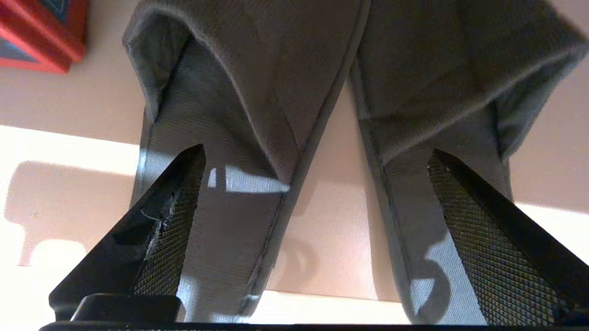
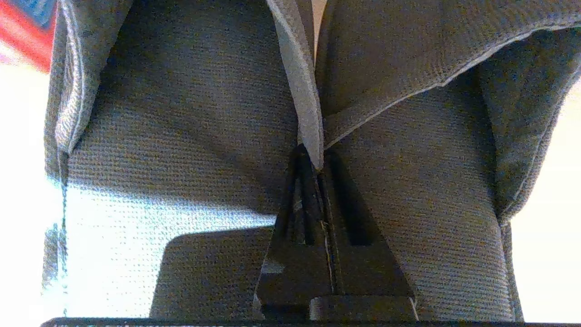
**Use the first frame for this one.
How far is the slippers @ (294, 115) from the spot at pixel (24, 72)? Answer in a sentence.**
As the crow flies, the slippers @ (294, 115) to the spot at pixel (24, 72) is 144 millimetres.

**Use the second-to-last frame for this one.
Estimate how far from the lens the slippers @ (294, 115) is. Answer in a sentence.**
The z-distance from the camera to the slippers @ (294, 115) is 165 millimetres.

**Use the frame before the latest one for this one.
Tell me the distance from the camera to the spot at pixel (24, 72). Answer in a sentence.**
The distance between the lens and the spot at pixel (24, 72) is 156 millimetres.

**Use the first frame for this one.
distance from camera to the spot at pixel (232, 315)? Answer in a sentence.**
The picture puts the spot at pixel (232, 315) at a depth of 159 millimetres.

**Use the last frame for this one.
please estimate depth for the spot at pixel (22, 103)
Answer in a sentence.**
Relative to the camera, the spot at pixel (22, 103) sits at a depth of 181 millimetres.

